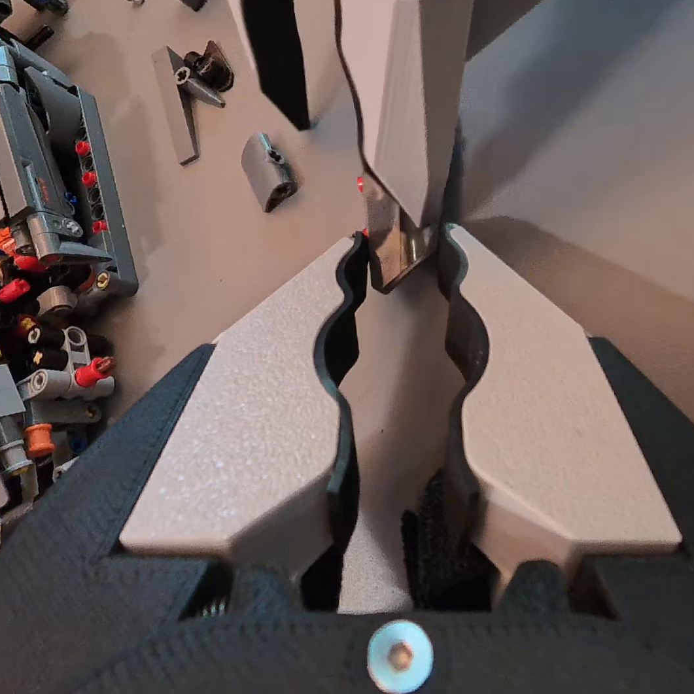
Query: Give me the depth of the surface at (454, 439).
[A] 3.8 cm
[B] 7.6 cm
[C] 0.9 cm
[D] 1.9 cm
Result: [B]
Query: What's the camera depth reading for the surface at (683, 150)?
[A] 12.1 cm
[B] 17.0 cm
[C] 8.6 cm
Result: [A]
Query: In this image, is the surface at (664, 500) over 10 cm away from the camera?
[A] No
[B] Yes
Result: [A]
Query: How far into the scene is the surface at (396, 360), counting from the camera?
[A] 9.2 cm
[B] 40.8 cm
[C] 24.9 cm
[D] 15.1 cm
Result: [D]
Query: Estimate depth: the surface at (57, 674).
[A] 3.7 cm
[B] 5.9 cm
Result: [B]
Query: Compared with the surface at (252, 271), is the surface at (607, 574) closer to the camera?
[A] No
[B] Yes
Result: [B]
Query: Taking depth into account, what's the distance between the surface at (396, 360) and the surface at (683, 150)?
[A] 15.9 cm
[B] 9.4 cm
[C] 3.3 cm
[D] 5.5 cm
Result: [B]
